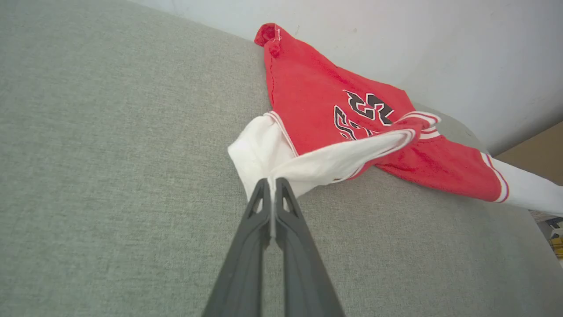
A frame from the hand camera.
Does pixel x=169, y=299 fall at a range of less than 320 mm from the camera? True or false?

True

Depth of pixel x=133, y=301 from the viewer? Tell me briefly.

127 mm, roughly.

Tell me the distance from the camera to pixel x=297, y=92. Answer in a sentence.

It's 290 mm away.

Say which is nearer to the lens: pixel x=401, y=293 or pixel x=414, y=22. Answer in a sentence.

The nearer one is pixel x=401, y=293.

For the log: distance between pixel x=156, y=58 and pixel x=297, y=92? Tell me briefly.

Estimated: 171 mm.

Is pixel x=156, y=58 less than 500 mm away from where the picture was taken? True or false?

True

